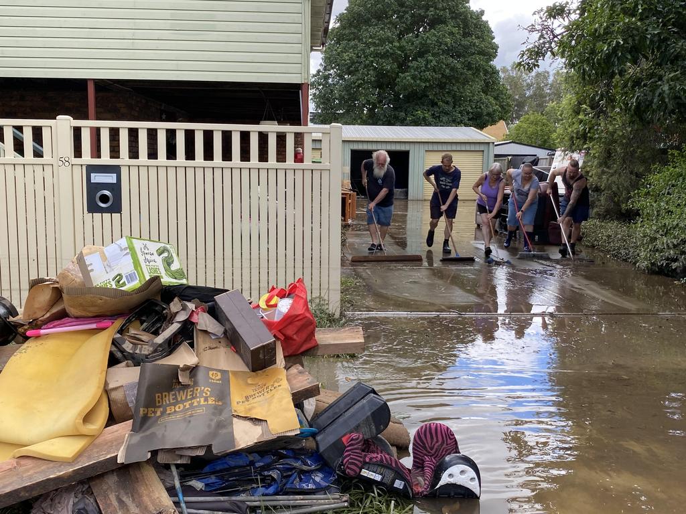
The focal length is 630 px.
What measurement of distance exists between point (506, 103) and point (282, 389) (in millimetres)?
38716

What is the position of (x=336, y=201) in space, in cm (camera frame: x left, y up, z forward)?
(6, 53, 591)

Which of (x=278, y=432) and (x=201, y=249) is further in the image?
(x=201, y=249)

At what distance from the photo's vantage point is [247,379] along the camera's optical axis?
3.24 metres

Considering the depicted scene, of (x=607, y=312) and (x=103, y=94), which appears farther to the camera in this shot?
(x=103, y=94)

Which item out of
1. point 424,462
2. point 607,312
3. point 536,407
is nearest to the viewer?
point 424,462

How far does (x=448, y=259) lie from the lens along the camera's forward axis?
998 centimetres

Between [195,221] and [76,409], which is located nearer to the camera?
[76,409]

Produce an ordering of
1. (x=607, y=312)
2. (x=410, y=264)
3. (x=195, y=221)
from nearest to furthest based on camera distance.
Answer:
(x=195, y=221)
(x=607, y=312)
(x=410, y=264)

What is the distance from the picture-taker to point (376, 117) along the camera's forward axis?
36.7 m

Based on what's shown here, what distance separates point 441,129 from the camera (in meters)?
29.2

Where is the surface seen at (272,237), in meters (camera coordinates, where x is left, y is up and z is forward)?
(0.66, 0.18, 5.89)

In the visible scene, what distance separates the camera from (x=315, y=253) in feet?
19.4

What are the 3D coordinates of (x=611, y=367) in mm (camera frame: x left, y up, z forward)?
(-2207, -907, 5148)

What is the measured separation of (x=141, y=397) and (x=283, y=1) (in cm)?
694

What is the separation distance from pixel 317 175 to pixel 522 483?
341 cm

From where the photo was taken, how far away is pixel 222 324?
3.47 metres

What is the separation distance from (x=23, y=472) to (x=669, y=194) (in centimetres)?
949

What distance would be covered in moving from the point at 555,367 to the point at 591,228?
841 centimetres

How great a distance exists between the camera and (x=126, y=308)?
3490mm

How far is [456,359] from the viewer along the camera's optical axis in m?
5.31

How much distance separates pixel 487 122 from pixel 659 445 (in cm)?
3539

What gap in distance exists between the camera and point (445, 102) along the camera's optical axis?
35531 mm
